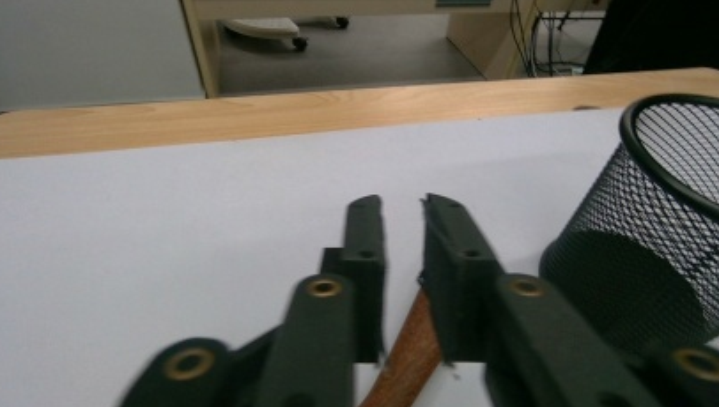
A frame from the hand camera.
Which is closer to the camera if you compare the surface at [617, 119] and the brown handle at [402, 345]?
brown handle at [402, 345]
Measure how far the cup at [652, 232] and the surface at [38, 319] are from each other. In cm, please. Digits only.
27
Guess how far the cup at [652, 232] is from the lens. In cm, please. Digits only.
15
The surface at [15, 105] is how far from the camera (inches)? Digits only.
46
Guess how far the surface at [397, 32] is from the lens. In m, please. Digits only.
1.98
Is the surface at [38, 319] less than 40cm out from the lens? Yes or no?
yes
